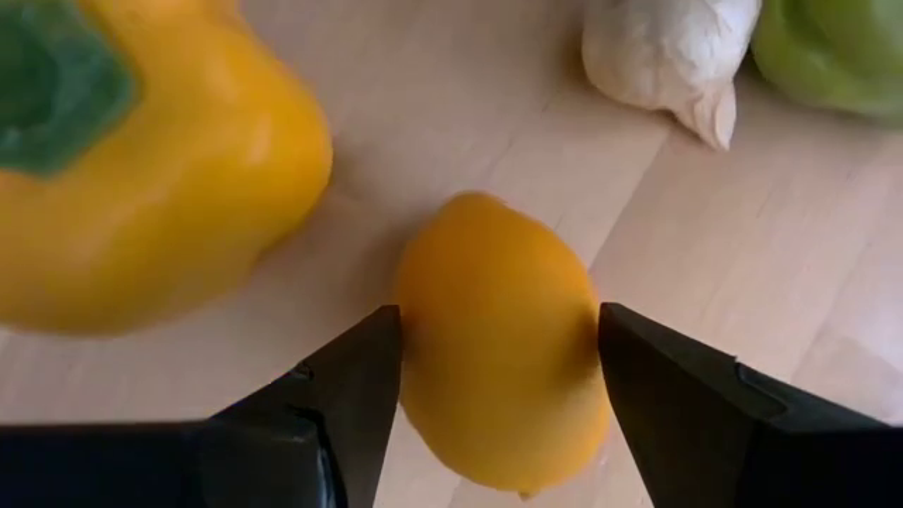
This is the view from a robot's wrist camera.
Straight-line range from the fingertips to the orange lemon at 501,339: 10 millimetres.
